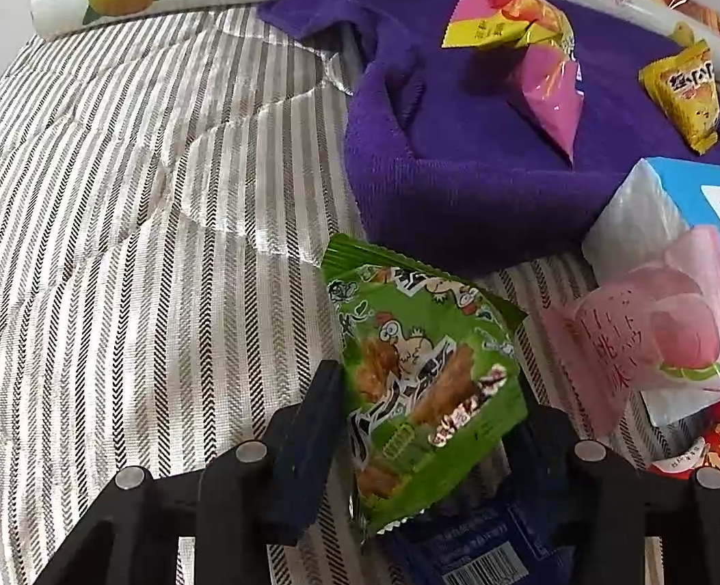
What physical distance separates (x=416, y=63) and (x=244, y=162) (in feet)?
0.332

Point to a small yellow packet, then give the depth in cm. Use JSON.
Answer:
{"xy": [686, 102], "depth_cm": 21.0}

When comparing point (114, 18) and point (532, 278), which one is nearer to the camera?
point (532, 278)

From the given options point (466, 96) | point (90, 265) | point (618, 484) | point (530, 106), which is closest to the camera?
point (618, 484)

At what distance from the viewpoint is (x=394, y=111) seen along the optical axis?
0.567ft

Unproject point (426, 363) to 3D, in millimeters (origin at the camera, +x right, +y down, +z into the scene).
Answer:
(15, 16, 95)

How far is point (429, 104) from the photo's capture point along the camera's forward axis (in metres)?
0.192

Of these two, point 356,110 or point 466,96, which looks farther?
point 466,96

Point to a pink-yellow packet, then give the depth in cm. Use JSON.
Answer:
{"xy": [529, 64], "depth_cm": 16.0}

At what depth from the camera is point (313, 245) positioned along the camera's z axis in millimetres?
155

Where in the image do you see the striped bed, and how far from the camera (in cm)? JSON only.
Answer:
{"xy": [85, 269], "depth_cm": 14.0}

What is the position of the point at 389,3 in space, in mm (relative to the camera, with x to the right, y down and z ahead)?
(13, -189, 228)

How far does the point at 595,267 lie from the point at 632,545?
0.133 m

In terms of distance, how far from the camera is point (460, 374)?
3.42 inches

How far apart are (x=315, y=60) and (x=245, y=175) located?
0.316 feet

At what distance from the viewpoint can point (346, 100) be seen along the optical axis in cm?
19.9

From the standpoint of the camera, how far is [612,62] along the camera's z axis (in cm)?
26.0

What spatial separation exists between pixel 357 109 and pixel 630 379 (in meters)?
0.129

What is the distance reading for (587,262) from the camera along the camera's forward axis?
0.535ft

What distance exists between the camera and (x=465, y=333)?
3.56 inches
